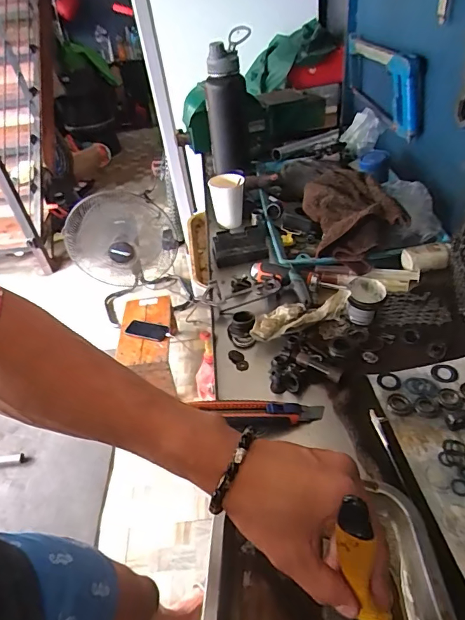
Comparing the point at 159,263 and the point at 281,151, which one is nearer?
the point at 281,151

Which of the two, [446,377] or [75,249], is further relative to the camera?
[75,249]

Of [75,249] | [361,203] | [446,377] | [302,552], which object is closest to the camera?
[302,552]

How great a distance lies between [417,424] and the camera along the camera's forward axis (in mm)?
488

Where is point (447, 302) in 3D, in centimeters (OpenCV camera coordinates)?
(31.2, -1.1, 61.9)

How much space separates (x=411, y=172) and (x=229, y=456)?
2.385 feet

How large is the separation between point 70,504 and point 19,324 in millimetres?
1355

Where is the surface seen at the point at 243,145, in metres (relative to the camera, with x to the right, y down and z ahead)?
(0.027, -0.406, 1.054)

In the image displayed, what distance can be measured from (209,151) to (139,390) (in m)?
0.913

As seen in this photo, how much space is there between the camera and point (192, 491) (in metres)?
1.381

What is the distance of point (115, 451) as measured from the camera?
1.528m

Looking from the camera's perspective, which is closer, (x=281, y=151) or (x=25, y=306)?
(x=25, y=306)

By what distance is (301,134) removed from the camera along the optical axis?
46.96 inches

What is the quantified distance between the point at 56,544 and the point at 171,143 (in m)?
1.399

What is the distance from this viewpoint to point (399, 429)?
1.591 ft

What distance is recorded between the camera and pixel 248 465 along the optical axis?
0.300m

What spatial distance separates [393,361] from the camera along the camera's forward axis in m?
0.560

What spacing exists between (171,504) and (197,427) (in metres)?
1.209

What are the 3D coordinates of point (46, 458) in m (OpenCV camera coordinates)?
(-0.682, 0.542, 1.559)

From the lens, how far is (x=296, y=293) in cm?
66.2

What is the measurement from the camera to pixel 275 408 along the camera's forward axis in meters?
0.502

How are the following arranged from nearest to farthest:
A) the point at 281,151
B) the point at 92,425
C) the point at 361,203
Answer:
the point at 92,425 < the point at 361,203 < the point at 281,151

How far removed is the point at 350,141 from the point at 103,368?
3.014 ft
